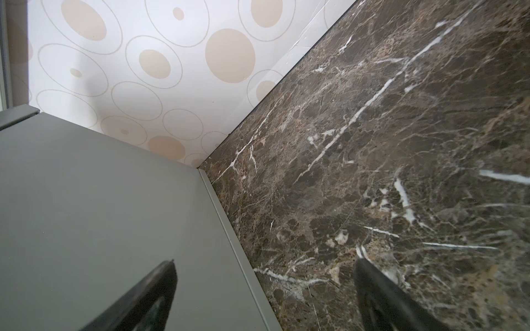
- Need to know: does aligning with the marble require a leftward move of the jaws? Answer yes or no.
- no
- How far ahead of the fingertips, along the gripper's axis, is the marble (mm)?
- 124 mm
